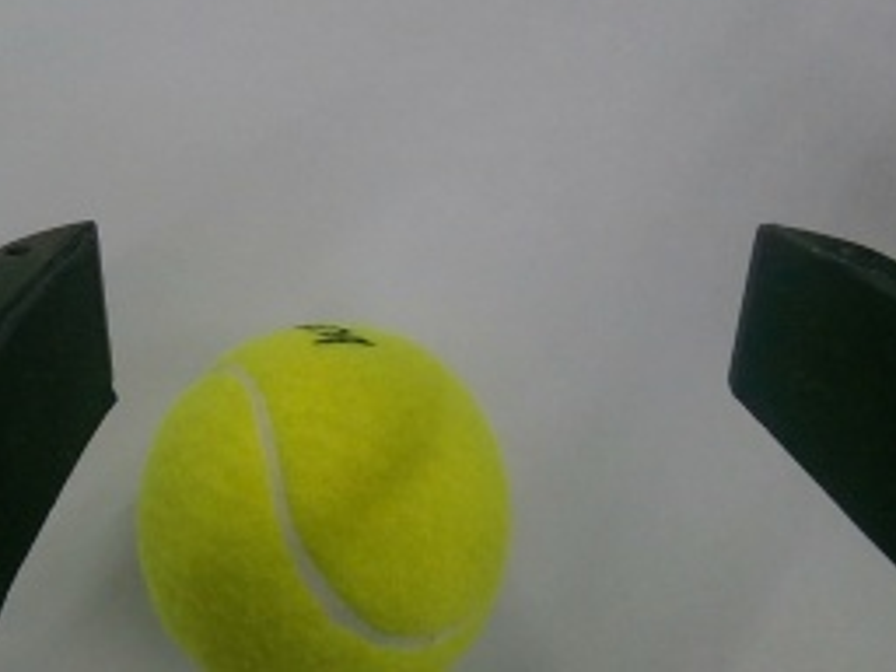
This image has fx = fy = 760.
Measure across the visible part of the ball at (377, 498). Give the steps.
Real span: about 6.1 cm
Endpoints: (141, 498), (509, 498)
Span in the image = 509 - 141 = 368 px
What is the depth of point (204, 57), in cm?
20.8
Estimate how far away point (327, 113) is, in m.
0.212
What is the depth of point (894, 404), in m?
0.077
